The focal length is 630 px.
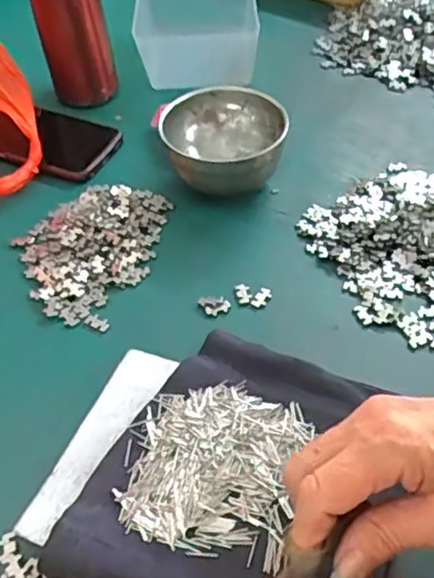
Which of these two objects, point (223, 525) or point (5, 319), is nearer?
point (223, 525)

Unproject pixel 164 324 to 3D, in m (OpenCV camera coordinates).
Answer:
(-0.038, 0.026, 0.473)

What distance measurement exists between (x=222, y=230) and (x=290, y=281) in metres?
0.081

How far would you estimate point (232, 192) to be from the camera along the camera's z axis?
537 millimetres

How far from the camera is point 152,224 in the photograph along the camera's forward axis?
1.768 ft

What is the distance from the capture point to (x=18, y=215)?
55.3 centimetres

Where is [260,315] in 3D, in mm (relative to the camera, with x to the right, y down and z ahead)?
(33, 20, 473)

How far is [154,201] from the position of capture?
556 mm

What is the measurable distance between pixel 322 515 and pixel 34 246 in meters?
0.348

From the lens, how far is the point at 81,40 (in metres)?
0.616

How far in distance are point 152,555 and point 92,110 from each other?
0.439 metres

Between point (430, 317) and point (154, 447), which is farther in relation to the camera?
point (430, 317)

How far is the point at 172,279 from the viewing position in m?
0.503

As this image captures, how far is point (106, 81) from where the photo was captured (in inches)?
25.59

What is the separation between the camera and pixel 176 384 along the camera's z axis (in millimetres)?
422

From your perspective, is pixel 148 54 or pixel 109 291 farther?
pixel 148 54

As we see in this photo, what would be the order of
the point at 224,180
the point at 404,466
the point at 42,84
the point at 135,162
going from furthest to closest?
the point at 42,84, the point at 135,162, the point at 224,180, the point at 404,466

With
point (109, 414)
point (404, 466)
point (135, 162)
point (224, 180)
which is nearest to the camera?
point (404, 466)

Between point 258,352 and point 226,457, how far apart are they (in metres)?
0.077

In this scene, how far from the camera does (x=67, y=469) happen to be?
39.1 cm

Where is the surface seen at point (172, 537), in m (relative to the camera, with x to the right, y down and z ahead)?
(-0.025, 0.140, 0.359)

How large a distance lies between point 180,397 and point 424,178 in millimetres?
309

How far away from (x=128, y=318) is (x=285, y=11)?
0.494 m
